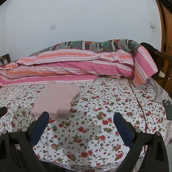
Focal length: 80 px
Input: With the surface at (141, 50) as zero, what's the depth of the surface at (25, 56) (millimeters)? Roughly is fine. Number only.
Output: 395
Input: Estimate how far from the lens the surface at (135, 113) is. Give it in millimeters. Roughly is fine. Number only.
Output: 306
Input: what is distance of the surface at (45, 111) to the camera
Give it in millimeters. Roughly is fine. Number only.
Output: 286
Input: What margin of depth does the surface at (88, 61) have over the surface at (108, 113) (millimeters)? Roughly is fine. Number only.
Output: 275
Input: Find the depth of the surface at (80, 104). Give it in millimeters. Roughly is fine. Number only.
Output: 375
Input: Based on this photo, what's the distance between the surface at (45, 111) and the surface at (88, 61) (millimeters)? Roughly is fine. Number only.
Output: 457
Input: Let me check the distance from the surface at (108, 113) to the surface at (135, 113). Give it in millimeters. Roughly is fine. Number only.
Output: 135
